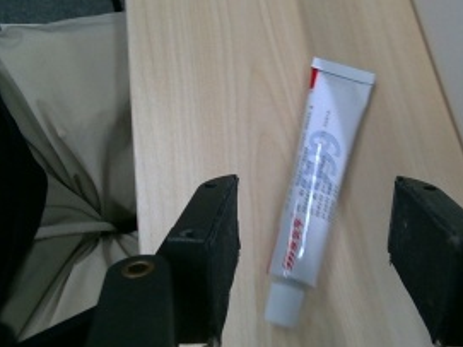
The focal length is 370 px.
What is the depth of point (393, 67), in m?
0.21
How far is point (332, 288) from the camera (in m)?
0.17
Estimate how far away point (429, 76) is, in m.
0.21
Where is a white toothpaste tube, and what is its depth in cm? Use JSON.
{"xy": [342, 84], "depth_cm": 19.5}
